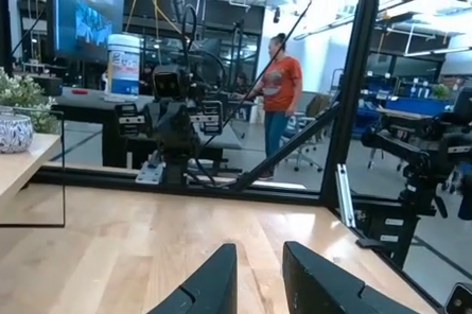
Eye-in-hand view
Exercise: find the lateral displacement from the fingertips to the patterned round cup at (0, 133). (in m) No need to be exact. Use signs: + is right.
-0.25
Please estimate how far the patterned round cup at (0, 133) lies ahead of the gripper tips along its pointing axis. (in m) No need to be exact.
0.26
